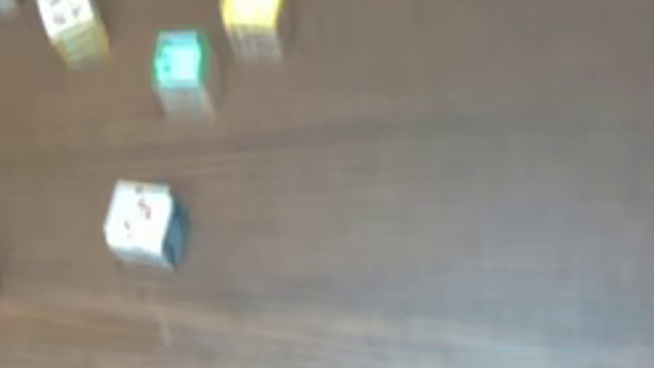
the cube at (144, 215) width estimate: 42mm
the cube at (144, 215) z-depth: 440mm
